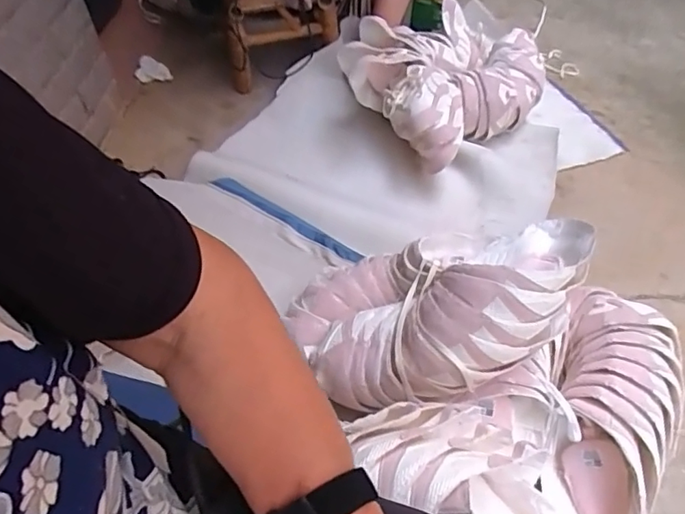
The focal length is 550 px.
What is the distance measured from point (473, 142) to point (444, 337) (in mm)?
781

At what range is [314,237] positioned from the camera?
1074 mm

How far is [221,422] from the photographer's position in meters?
0.297

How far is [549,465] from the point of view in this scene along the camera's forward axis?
0.726m

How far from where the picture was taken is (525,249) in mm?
743

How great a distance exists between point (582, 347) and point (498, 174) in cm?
52.1

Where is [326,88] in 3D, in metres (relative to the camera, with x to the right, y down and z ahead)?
(-0.037, -0.432, 1.455)

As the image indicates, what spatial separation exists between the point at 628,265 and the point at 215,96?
1.154 meters

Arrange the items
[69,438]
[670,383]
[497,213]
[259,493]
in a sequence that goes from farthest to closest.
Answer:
[497,213], [670,383], [259,493], [69,438]

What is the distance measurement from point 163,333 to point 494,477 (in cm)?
40.0

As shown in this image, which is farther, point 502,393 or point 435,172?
point 435,172

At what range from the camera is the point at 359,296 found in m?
0.805

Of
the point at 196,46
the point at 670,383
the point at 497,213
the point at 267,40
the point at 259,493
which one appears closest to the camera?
the point at 259,493

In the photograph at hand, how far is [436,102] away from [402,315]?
0.654 m

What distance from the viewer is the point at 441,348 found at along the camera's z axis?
64.1 centimetres

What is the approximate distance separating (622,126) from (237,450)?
1.484 m

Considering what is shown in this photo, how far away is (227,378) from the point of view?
0.966 ft

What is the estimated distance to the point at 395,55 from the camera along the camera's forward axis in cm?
123.5

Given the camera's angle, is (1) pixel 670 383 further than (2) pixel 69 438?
Yes

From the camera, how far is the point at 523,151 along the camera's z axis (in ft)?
4.126

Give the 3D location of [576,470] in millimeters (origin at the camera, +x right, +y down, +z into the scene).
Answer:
(319, 291, 702)

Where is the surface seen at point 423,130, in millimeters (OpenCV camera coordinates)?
(176, -265, 1163)

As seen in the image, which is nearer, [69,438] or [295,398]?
[69,438]
